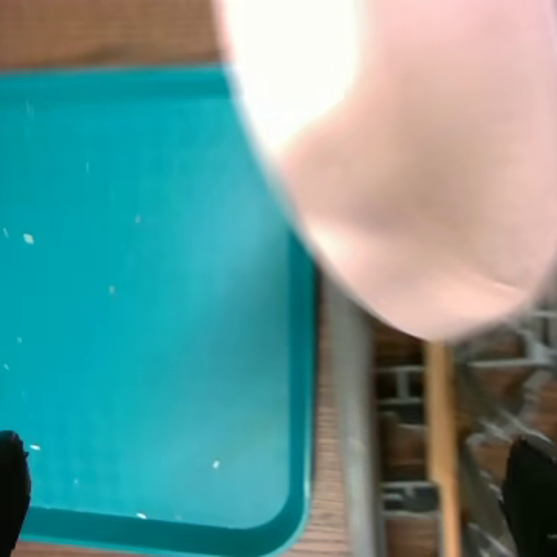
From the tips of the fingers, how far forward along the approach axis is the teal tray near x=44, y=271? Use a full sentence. The teal tray near x=44, y=271 lies ahead of the gripper tips, along the gripper axis, by 219 mm.
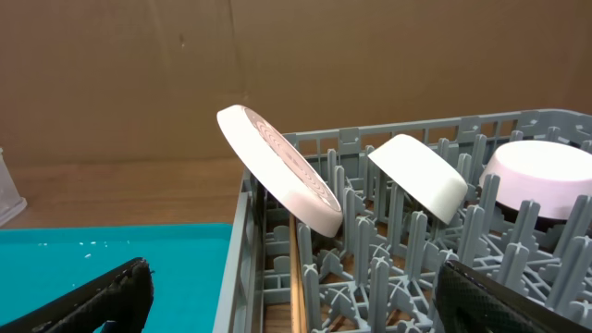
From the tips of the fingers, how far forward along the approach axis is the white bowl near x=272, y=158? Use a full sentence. The white bowl near x=272, y=158 lies ahead of the gripper tips, along the gripper axis, by 159 mm.
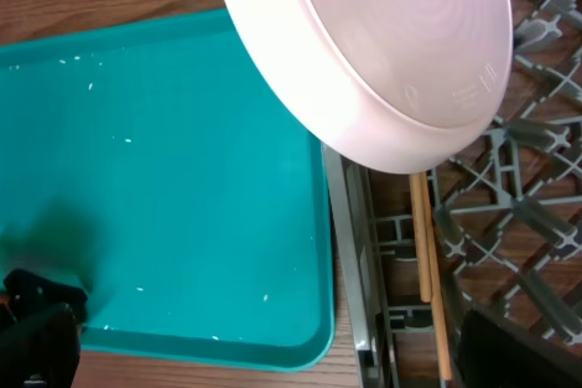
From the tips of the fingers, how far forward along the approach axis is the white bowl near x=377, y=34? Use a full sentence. The white bowl near x=377, y=34 lies ahead of the gripper tips, along the gripper axis, by 88 mm.
